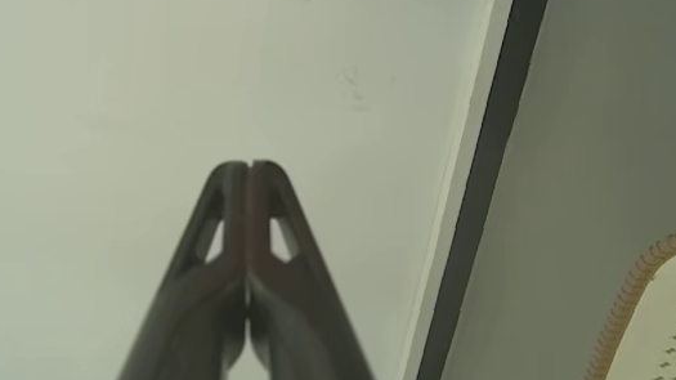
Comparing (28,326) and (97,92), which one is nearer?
(97,92)

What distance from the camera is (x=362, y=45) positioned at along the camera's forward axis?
26.04 inches

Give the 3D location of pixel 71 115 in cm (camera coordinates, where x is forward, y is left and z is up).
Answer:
(61.9, 27.7, 7.8)

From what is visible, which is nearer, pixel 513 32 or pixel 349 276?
pixel 513 32

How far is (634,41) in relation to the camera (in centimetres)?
60.0

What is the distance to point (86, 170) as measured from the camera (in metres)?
0.652

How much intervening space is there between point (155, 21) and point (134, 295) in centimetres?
33.6

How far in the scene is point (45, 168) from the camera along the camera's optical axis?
639mm

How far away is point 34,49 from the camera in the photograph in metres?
0.579

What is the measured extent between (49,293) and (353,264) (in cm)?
37.2

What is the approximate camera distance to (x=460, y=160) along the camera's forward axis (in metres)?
0.754

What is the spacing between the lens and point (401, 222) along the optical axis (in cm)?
78.3

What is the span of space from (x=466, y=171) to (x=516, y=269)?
0.133 metres

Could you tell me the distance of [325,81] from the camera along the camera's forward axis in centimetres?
67.0

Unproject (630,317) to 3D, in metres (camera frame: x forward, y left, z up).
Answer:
(0.433, -0.193, -0.084)

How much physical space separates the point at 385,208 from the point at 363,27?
22.7cm

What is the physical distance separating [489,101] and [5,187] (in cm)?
54.6

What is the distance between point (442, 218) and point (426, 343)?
19.7cm

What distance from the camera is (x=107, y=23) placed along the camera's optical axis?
0.585 meters

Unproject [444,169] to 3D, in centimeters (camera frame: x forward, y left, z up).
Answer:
(76.1, -12.7, 2.6)
